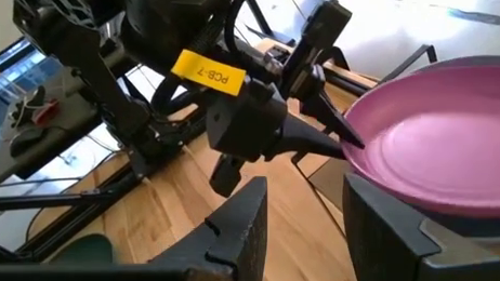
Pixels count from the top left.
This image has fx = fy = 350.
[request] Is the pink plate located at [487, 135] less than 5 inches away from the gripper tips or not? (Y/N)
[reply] N
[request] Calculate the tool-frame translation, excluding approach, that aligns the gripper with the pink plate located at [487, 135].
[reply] right 7.0 inches; down 2.2 inches
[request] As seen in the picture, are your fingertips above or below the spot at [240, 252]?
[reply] above
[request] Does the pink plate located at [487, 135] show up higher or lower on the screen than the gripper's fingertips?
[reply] higher
